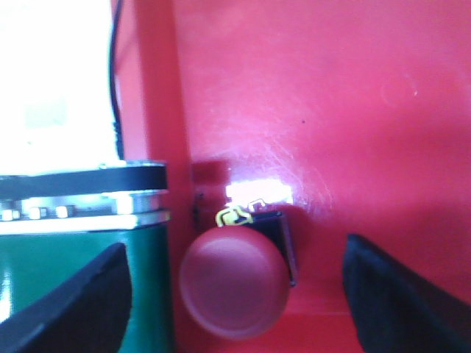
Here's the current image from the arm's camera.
[request] How wide is the round red button cap from the gripper's point of view in inches?
[reply] 1.5
[request] camera to the round red button cap distance pls
Use inches.
[reply] 4.8
